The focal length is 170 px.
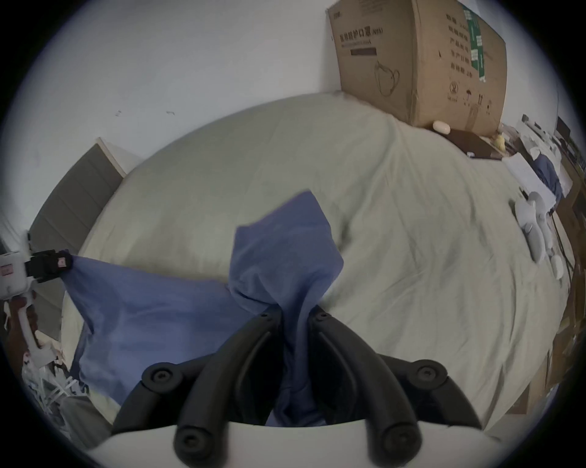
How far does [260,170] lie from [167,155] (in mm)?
641

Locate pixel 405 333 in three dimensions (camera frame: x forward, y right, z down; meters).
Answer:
(0.118, 0.101, 0.089)

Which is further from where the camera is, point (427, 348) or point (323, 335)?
point (427, 348)

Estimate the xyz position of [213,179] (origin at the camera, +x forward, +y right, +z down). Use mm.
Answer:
(322, -163, -113)

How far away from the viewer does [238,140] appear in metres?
0.43

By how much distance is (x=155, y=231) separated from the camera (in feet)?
0.89

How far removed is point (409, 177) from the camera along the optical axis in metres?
0.22

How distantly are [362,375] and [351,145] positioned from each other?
350mm

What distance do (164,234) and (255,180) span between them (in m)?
0.19

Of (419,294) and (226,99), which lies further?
(226,99)

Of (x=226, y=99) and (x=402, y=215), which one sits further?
(x=226, y=99)

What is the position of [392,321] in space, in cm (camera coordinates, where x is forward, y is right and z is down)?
(12.8, 9.0, 7.9)

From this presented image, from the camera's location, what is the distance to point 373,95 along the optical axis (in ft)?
1.50

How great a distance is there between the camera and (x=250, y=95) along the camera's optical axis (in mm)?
691

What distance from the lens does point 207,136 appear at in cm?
56.6

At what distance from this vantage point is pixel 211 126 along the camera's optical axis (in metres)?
0.68

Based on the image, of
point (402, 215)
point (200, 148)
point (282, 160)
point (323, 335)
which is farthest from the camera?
point (200, 148)

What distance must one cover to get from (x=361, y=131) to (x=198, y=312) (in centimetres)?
44.6

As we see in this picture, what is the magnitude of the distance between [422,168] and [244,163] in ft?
1.11

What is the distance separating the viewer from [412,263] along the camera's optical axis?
6.02 inches

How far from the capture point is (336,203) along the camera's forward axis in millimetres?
216

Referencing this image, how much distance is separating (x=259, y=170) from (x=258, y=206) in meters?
0.10

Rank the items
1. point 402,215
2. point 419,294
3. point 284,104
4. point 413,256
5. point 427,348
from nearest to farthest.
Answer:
point 427,348, point 419,294, point 413,256, point 402,215, point 284,104
